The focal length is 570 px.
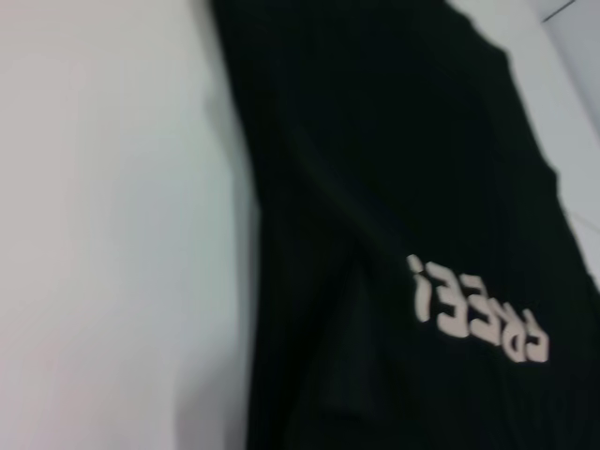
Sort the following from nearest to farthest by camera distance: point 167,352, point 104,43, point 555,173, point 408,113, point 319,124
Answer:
point 167,352
point 104,43
point 319,124
point 408,113
point 555,173

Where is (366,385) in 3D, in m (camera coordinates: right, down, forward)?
(0.035, 0.075, 0.273)

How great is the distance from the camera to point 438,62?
59.4cm

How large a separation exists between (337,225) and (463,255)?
0.548ft

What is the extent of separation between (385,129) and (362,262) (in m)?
0.161

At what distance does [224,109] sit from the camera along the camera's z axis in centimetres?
32.1

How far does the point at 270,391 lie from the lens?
25.1 cm

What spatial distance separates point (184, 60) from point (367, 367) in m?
0.190

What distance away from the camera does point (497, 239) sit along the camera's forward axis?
19.41 inches

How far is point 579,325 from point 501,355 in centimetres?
17.0

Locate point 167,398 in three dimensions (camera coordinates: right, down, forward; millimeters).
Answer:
(-47, 64, 216)

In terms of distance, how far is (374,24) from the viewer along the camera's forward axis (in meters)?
0.521

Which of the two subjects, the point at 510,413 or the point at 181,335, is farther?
the point at 510,413

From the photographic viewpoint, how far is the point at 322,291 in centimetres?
28.9

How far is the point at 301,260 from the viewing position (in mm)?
292

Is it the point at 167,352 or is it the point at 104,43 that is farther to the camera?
the point at 104,43

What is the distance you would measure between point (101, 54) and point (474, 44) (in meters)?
0.560

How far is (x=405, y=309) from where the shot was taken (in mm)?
346

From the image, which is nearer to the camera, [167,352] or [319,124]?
[167,352]

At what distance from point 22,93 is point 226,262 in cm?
11.1

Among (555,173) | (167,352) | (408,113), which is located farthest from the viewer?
(555,173)

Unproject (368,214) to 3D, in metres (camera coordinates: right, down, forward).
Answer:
(0.045, -0.008, 0.339)

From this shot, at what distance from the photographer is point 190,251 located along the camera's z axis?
25.7cm
